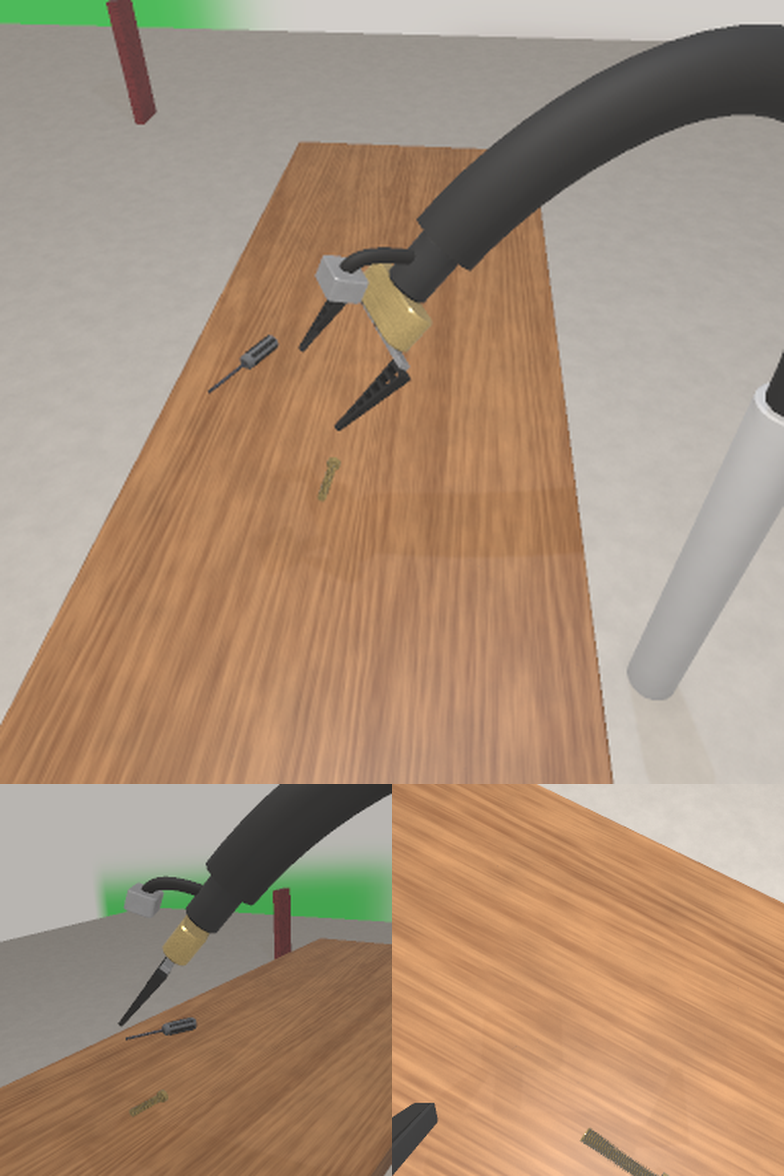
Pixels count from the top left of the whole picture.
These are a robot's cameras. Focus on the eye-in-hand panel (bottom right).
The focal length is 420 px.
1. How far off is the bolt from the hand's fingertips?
5.4 inches
